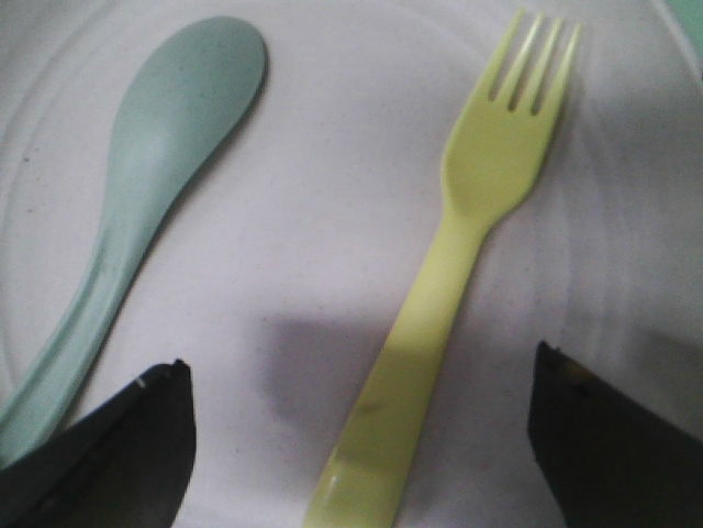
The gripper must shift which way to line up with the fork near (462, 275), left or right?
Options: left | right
right

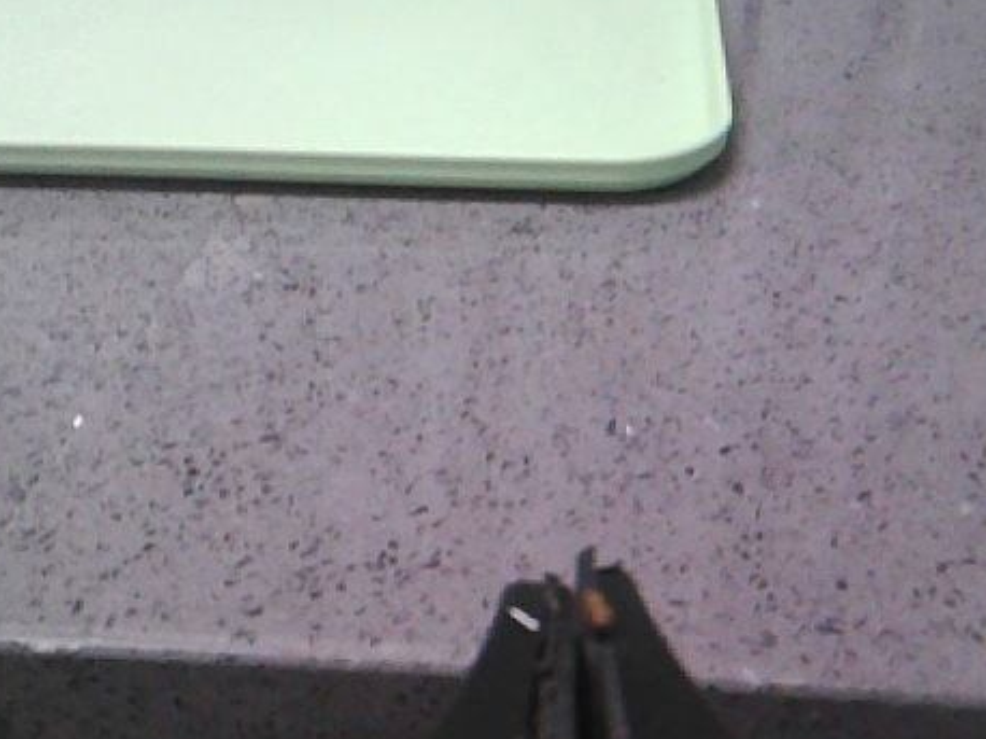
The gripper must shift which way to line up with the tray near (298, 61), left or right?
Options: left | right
left

